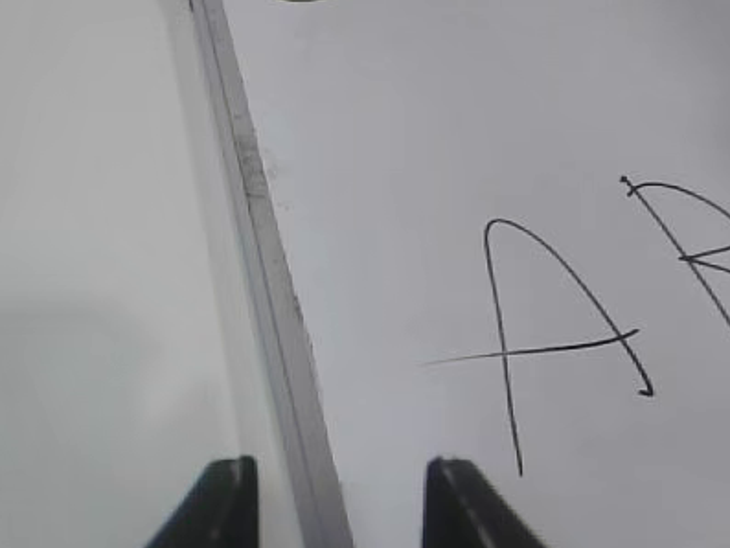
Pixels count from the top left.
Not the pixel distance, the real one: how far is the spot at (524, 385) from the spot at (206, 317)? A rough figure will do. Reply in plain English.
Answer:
The direct distance between the spot at (524, 385) and the spot at (206, 317) works out to 14 cm.
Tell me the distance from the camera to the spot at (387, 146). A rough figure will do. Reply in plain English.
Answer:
The camera is separated from the spot at (387, 146) by 45 cm.
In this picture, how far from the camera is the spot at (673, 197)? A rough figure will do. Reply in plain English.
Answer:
Relative to the camera, the spot at (673, 197) sits at a depth of 43 cm.
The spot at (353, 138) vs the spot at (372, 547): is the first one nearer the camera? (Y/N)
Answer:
N
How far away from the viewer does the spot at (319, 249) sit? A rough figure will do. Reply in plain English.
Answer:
The distance from the camera to the spot at (319, 249) is 41 cm.
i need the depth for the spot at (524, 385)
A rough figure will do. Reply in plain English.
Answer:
The range from the camera to the spot at (524, 385) is 36 cm.
